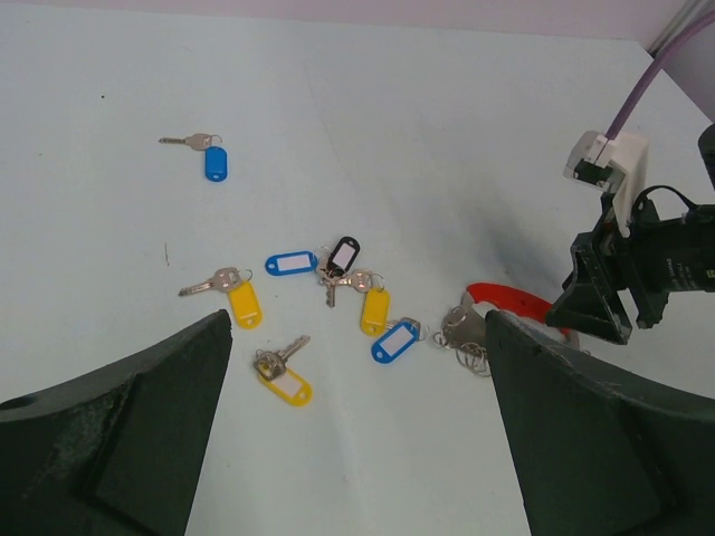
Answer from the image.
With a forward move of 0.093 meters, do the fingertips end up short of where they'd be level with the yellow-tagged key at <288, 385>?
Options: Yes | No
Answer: No
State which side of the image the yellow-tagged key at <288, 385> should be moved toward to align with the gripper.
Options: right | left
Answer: right
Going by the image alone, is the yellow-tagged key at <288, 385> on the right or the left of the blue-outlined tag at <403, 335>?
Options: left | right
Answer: left
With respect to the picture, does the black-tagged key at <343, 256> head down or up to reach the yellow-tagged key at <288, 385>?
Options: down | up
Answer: down
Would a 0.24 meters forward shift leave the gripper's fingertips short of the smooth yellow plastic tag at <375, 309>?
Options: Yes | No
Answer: No
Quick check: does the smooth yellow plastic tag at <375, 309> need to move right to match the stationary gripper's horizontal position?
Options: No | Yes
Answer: No
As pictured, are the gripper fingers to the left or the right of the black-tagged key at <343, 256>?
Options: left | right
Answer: right
